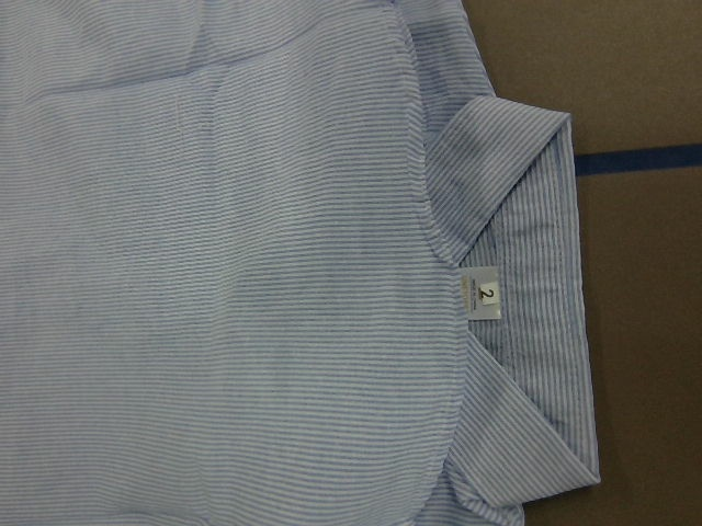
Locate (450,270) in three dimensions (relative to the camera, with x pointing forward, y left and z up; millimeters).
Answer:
(235, -45, -4)

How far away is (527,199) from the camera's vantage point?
23.6 cm

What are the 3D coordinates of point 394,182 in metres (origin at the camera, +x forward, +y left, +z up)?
(0.247, -0.020, 0.039)

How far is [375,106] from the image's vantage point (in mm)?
249

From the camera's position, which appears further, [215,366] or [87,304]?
[87,304]

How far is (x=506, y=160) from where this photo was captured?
23.5cm

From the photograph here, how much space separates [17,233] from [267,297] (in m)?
0.195

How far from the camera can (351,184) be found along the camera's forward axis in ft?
0.825

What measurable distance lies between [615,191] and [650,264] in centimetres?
3.6

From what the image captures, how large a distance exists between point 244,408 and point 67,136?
0.212m

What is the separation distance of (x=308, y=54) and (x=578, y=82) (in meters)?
0.133

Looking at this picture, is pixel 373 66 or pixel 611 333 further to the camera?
pixel 373 66

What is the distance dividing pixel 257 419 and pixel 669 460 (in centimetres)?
18.7

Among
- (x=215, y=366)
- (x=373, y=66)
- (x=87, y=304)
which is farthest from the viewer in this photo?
(x=87, y=304)

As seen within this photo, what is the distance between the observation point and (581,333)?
0.739 ft

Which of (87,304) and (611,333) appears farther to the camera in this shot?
(87,304)

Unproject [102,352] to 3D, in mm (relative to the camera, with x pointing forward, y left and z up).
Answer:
(309, 152, -55)

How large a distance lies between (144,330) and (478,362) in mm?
192

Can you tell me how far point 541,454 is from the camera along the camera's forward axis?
219 millimetres

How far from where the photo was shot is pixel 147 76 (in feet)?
1.018

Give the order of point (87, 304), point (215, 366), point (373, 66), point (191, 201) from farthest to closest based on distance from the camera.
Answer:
point (87, 304)
point (191, 201)
point (215, 366)
point (373, 66)

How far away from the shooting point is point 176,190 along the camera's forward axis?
298 millimetres

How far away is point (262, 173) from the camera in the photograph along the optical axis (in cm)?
27.1
